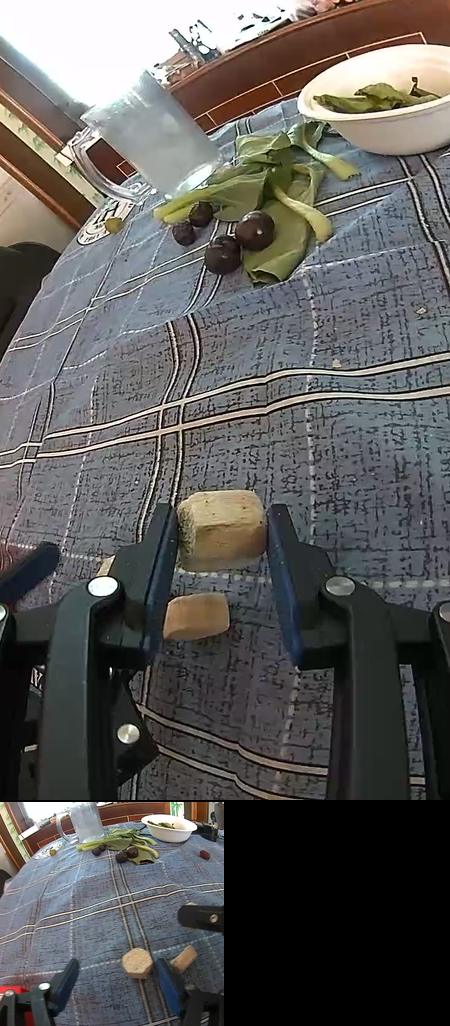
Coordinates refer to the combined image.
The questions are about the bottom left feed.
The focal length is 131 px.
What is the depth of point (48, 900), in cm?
20.5
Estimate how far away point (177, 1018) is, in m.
0.086
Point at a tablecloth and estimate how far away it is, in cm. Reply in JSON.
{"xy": [96, 906], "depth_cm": 17.4}
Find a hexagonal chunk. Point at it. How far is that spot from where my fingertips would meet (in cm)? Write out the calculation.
Where the fingertips would meet: pixel (116, 961), depth ≈ 13.1 cm
Hexagonal chunk: pixel (137, 966), depth ≈ 10.8 cm
Ahead = object depth - fingertip depth = 10.8 - 13.1 = -2.3 cm
Right of the fingertips ≈ 1.9 cm
Down from the fingertips ≈ -0.1 cm
Distance = √(ahead² + right² + down²) = √((-2.3)² + 1.9² + (-0.1)²) = 3.0 cm
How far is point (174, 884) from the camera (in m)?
0.173
